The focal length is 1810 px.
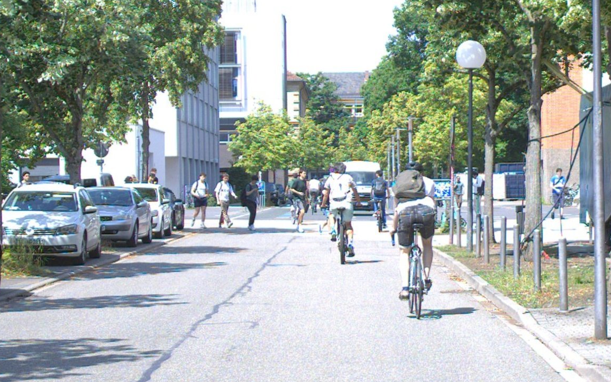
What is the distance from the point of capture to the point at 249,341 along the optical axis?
16993 mm

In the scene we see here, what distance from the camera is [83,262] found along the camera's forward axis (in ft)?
112

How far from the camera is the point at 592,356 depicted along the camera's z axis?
49.1 ft

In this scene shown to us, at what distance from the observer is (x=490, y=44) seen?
33.2 m

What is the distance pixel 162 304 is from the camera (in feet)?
73.0

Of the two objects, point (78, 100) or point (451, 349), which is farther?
point (78, 100)

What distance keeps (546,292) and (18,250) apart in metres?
11.1

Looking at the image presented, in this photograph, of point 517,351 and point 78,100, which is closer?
point 517,351

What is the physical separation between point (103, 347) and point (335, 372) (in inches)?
123

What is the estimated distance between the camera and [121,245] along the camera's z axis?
129 feet

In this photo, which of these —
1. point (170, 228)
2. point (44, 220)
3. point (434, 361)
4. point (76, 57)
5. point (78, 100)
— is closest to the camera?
point (434, 361)

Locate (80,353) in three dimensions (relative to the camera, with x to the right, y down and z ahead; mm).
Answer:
(-1976, 1422, 15994)

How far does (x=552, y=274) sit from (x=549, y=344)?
349 inches

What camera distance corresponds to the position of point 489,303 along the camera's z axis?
22089mm

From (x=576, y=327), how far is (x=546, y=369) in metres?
3.50

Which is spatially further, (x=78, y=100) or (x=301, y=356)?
(x=78, y=100)

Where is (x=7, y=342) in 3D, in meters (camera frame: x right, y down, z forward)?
(-2.82, 1.43, 17.23)

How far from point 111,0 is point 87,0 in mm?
879

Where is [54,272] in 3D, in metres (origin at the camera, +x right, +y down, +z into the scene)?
(-4.06, 1.32, 29.46)

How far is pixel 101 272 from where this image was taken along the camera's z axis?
3097 centimetres

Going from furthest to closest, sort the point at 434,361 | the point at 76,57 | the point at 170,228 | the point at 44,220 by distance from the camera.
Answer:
1. the point at 170,228
2. the point at 76,57
3. the point at 44,220
4. the point at 434,361

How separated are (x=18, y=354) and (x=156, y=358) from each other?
58.3 inches

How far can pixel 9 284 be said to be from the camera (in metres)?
24.8
